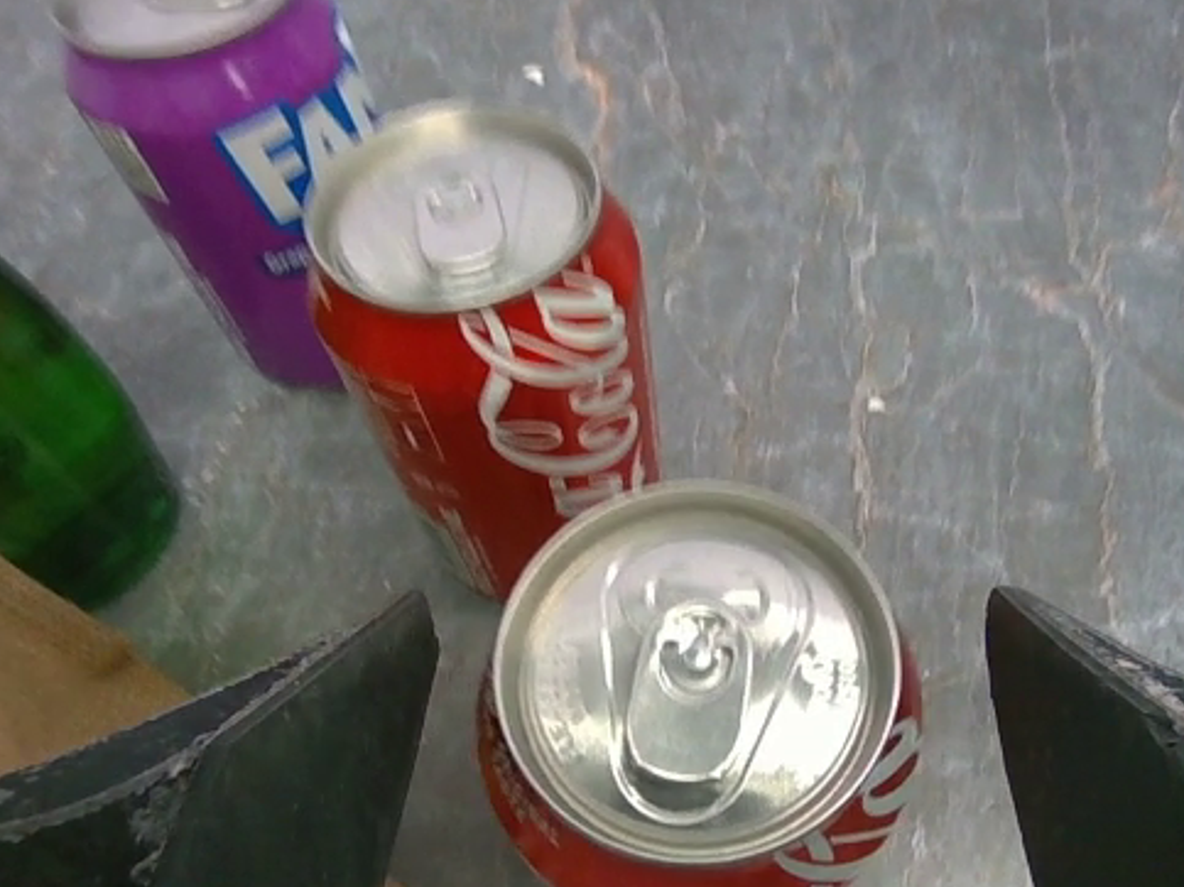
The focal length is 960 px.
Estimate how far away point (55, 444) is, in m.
0.218
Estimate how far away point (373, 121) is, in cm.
24.7
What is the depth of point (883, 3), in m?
0.404
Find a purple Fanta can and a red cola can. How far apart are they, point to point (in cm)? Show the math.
Purple Fanta can: pixel (212, 74), depth: about 20.6 cm
Red cola can: pixel (479, 300), depth: about 16.3 cm
Offset in the image plane: about 9.0 cm
Depth offset = 20.6 - 16.3 = 4.3 cm
Straight-line distance = sqrt(offset in the image plane^2 + depth offset^2) = sqrt(9.0^2 + 4.3^2) = 10.0 cm
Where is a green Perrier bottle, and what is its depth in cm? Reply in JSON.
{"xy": [37, 454], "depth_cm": 21.5}
